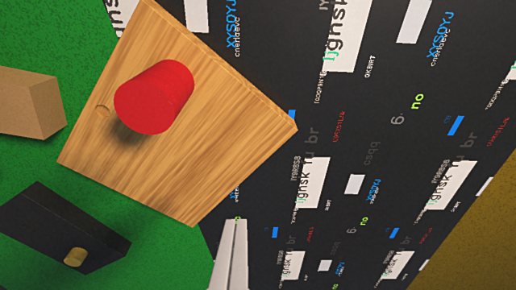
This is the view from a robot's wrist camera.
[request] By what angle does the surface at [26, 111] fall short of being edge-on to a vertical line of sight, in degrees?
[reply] 90
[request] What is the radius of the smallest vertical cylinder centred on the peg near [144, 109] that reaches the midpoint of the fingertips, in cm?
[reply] 8.0
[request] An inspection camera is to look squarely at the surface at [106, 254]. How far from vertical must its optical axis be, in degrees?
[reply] 0
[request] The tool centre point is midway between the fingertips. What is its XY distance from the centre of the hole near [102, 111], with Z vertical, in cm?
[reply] 13.9
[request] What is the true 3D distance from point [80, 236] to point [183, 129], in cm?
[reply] 24.6
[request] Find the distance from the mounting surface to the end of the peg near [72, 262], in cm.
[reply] 1.6
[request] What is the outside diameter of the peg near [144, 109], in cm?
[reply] 4.0
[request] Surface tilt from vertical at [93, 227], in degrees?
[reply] 0
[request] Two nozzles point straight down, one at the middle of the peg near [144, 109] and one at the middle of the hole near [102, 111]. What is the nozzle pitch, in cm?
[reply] 8.0
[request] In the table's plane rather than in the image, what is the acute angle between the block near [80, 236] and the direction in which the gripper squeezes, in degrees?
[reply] 59
